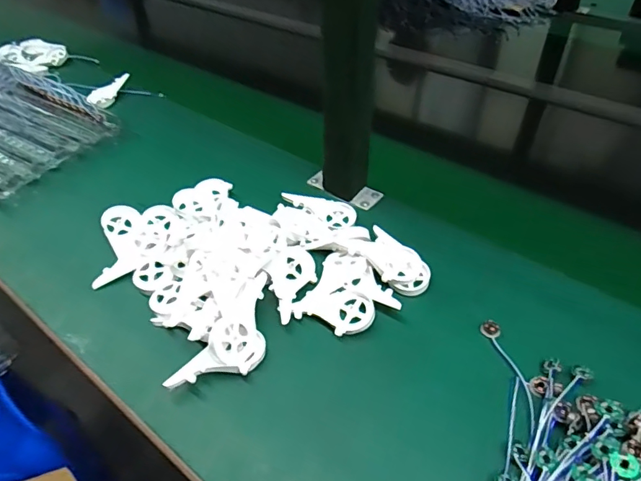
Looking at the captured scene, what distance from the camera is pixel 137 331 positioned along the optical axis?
0.465 m

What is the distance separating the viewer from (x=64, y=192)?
2.109 ft

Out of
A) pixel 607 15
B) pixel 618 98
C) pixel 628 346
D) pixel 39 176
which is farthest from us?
pixel 618 98

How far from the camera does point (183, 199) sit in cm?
58.2

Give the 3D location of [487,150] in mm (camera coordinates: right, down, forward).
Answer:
(509, -273, 1414)

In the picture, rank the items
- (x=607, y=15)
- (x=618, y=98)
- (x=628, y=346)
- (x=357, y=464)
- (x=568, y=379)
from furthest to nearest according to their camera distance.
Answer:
(x=618, y=98)
(x=607, y=15)
(x=628, y=346)
(x=568, y=379)
(x=357, y=464)

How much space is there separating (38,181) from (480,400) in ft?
2.062

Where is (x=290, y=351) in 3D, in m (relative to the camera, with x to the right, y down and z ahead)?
(-0.029, 0.106, 0.443)

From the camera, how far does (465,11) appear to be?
111.6cm

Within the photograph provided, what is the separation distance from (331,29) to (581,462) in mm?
444

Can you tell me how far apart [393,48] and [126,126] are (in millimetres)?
794

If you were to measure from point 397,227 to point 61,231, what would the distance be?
425 mm

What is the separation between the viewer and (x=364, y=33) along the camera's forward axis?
19.26 inches

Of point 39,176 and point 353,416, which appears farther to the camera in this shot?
point 39,176

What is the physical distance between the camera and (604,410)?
0.365 meters

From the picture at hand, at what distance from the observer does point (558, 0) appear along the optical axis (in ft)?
3.575

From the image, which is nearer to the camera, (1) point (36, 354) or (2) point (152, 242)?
(2) point (152, 242)

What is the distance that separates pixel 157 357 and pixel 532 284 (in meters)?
0.415

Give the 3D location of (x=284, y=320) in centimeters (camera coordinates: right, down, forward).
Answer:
(-3.6, 7.8, 45.6)

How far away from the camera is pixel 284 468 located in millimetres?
374

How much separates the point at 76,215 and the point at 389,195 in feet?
1.357

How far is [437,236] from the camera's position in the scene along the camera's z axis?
577 millimetres

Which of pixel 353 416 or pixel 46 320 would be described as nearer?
pixel 353 416
